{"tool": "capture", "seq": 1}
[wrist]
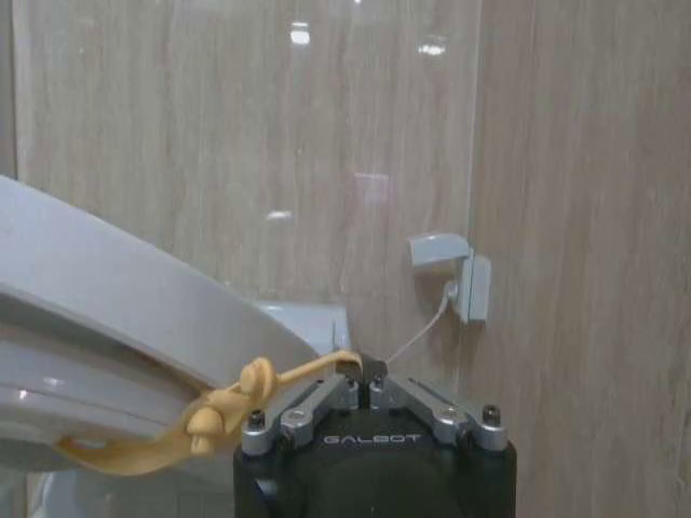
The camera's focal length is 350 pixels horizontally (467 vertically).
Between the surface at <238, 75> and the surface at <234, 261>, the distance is 0.312 meters.
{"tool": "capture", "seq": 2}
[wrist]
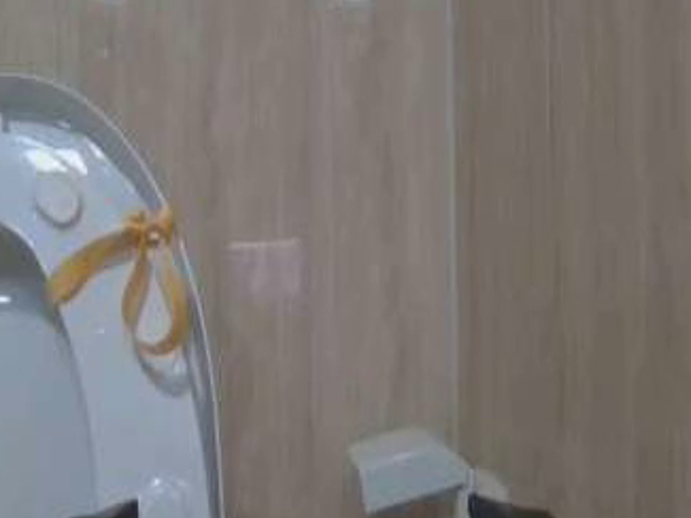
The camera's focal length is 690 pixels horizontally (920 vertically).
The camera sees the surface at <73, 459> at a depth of 0.524 meters.
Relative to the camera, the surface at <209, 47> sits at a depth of 0.828 meters.
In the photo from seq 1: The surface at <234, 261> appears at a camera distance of 0.805 meters.
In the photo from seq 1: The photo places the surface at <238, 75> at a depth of 0.774 meters.
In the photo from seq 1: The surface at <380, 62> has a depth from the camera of 0.772 meters.
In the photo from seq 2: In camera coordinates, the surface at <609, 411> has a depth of 0.519 meters.
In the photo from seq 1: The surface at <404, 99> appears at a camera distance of 0.776 meters.
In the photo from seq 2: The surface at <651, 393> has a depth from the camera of 0.467 meters.
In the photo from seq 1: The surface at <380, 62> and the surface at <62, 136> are 0.721 meters apart.
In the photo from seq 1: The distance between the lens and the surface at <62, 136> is 0.771 meters.
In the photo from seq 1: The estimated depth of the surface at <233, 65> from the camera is 0.773 meters.
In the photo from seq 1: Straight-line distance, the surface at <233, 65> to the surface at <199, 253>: 0.327 meters.
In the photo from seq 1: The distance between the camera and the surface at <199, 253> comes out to 0.798 meters.
